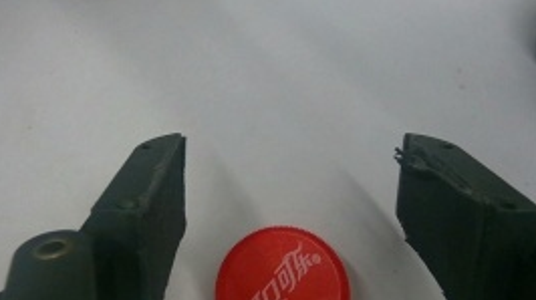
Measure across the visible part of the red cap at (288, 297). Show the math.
Actual size ≈ 2.9 cm
Edge pixels: (216, 297), (349, 297)
Size in pixels = 349 - 216 = 133 px
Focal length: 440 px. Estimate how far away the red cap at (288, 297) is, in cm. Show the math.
Depth = focal length × actual size / size in pixels = 440 × 2.9 / 133 = 9.6 cm
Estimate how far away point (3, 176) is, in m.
0.129
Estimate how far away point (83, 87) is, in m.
0.144
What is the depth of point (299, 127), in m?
0.129
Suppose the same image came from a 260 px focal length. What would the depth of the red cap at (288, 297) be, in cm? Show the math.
Depth = focal length × actual size / size in pixels = 260 × 2.9 / 133 = 5.7 cm
